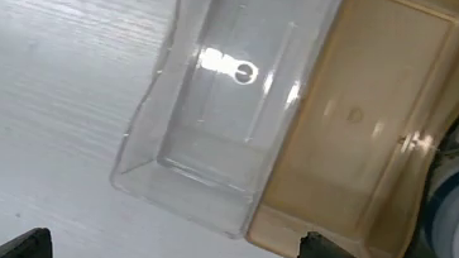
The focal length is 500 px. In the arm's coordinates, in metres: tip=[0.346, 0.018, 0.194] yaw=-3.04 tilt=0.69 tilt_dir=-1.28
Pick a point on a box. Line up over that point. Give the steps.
Box: pixel (233, 129)
Where the gripper would land: (229, 154)
Error right in the picture ≈ 0.002 m
Error up in the picture ≈ 0.016 m
Picture right, in the arm's axes = (cos(yaw), sin(yaw)) = (cos(-3.04), sin(-3.04)) = (-0.995, -0.101)
Picture up, in the arm's axes = (-sin(yaw), cos(yaw)) = (0.101, -0.995)
Move = error right × picture right + error up × picture up = 0.002 × (-0.995, -0.101) + 0.016 × (0.101, -0.995) = (0.000, -0.016) m
New position = tip + move = (0.346, 0.018) + (0.000, -0.016) = (0.346, 0.002) m
Length of the move = √(0.000² + (-0.016)²) = 0.016 m
Lined up to begin with (within 0.02 m)? 0.016 < 0.02, so yes
